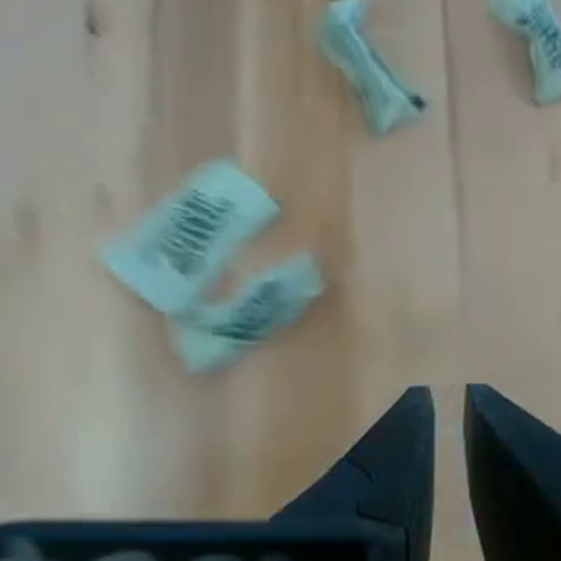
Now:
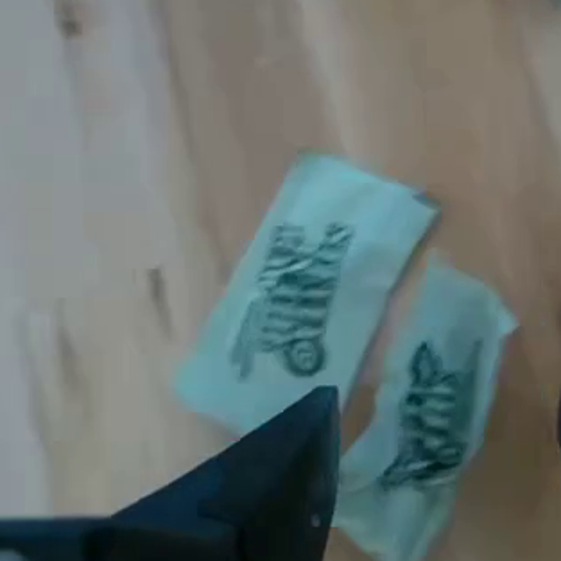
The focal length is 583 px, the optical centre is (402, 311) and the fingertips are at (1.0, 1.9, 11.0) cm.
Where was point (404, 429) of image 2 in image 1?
[240, 312]
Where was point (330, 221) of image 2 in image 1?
[224, 197]
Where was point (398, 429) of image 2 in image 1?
[237, 310]
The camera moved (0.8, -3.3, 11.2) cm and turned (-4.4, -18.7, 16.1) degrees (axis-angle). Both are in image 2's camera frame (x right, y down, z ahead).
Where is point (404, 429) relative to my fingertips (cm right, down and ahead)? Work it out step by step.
Same point in image 1: (240, 312)
Lens distortion: small
Without the rotation = (240, 312) rotated by (4.4, 18.7, -16.1) degrees = (432, 285)
Parallax in y = 285 - 429 = -144 px
Pixels from centre = 285 - 311 = -26 px
Depth = (focal length * move down - pixels from centre * move ahead) / parallax = (583 * (-3.3) - (-26) * 11.2) / (-144) = (-1923.9 - (-291.2)) / (-144) = -1632.7 / (-144) = 11.3 cm
Right of the camera = (x - centre x) * depth / focal length = (404 - 402) * 11.3 / 583 = 0.0 cm
Down from the camera = (y - centre y) * depth / focal length = (429 - 311) * 11.3 / 583 = 2.3 cm
From the fingertips = (right, down, depth) - fingertips = (0.0, 2.3, 11.3) - (1.0, 1.9, 11.0) = (-1.0, 0.4, 0.3) cm
Between the fingers? yes
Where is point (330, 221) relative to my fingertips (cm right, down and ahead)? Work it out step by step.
Same point in image 1: (224, 197)
Lens distortion: too large to triangulate
Estimated depth ≈ 12.5 cm
Right of the camera = (x - centre x) * depth / focal length = (330 - 402) * 12.5 / 583 = -1.5 cm
Down from the camera = (y - centre y) * depth / focal length = (221 - 311) * 12.5 / 583 = -1.9 cm
From the fingertips = (right, down, depth) - fingertips = (-1.5, -1.9, 12.5) - (1.0, 1.9, 11.0) = (-2.5, -3.8, 1.5) cm
Between the fingers? no
